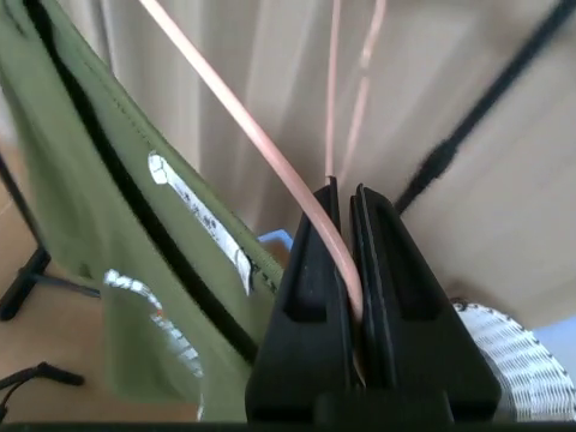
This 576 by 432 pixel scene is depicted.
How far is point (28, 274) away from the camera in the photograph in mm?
1070

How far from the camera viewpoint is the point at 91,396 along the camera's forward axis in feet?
3.206

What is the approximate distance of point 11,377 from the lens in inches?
38.04

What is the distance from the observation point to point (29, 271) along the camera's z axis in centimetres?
107.3

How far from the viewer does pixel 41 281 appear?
1076 millimetres
